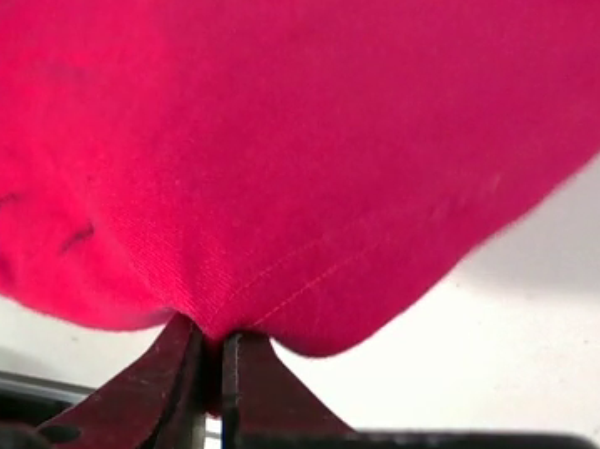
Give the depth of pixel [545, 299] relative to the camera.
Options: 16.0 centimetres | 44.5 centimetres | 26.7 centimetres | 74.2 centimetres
44.5 centimetres
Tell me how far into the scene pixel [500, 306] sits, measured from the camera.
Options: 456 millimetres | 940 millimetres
456 millimetres
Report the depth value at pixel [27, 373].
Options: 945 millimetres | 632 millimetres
632 millimetres
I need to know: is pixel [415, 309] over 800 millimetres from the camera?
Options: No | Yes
No
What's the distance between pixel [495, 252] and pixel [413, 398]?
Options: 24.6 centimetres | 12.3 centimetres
12.3 centimetres
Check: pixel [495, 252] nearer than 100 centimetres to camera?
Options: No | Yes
Yes
